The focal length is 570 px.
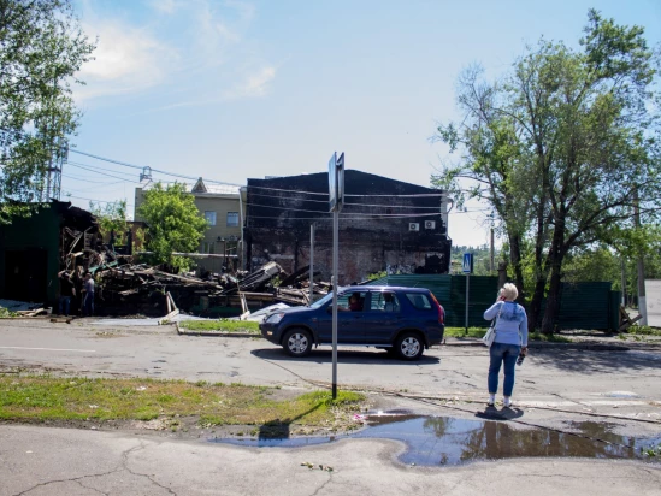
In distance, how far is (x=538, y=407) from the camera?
8.22 m

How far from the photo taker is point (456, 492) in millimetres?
4759

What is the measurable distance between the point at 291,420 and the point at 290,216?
41.6 metres

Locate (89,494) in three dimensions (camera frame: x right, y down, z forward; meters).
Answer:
(-1.83, 1.88, 4.37)

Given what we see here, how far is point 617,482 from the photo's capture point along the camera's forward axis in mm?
5136

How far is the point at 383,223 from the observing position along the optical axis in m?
48.0

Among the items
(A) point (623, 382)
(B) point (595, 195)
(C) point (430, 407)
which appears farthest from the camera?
(B) point (595, 195)

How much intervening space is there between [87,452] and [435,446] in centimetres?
346

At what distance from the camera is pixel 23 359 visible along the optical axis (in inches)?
421

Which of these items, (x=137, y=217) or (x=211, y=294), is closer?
(x=211, y=294)

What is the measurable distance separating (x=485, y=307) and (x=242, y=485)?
18.8m

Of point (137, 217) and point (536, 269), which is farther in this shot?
point (137, 217)

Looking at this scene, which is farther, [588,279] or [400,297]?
[588,279]

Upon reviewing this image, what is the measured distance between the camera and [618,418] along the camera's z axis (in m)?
7.64

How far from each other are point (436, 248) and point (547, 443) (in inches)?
1670

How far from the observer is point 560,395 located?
31.1 ft

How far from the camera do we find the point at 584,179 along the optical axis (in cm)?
1825

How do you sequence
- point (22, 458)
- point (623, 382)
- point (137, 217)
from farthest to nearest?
point (137, 217) > point (623, 382) > point (22, 458)

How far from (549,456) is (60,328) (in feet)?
48.1

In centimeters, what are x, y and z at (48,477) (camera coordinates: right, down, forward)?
(-229, 186, 466)

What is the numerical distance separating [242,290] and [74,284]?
6.70 metres

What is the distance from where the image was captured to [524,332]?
7.99 meters

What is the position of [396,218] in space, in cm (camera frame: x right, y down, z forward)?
(559, -249, 4805)
